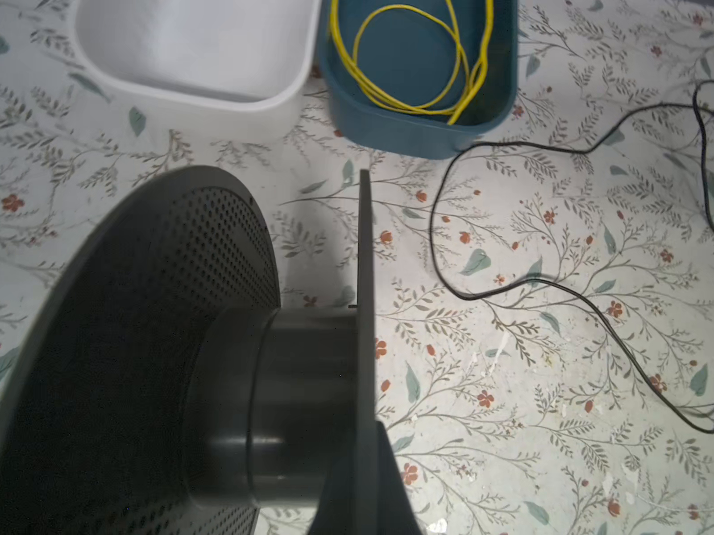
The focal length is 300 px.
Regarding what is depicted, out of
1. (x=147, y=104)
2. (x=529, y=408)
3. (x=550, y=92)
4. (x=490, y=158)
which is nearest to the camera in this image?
(x=147, y=104)

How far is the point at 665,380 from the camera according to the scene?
0.288m

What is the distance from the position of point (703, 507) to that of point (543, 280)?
9.53 inches

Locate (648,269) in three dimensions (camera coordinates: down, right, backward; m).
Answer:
(0.002, 0.304, -0.308)

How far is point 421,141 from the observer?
9.93 inches

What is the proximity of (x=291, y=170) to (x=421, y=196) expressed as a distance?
125 millimetres

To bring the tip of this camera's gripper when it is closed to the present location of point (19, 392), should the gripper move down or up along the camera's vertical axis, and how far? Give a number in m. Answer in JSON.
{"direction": "up", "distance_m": 0.029}

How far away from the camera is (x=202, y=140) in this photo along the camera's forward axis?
272 millimetres

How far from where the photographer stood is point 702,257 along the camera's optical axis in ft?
1.048

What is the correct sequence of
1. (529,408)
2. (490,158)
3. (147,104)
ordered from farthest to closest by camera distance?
1. (490,158)
2. (529,408)
3. (147,104)

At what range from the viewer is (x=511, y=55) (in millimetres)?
253

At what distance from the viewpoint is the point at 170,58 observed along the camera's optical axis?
11.04 inches

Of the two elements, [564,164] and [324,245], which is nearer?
[324,245]

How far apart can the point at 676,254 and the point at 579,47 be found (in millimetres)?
246

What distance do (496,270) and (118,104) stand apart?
368mm

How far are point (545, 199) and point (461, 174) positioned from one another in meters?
0.093

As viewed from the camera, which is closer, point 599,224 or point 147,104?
point 147,104

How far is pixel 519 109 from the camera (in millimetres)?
323

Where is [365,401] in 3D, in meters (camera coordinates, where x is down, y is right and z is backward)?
(0.029, 0.002, -0.070)

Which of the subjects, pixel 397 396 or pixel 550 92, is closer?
pixel 397 396

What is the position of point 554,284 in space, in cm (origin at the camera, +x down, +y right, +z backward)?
(1.5, 18.7, -28.1)

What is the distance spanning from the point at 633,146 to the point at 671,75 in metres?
0.121

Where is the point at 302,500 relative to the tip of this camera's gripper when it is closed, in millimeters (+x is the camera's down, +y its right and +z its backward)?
(23, -19, -8)

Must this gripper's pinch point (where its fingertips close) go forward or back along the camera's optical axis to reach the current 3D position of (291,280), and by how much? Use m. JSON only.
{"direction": "forward", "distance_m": 0.165}

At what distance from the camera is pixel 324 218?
273mm

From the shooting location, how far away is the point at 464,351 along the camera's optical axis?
0.878 ft

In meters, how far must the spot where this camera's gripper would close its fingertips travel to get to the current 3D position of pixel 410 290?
0.186
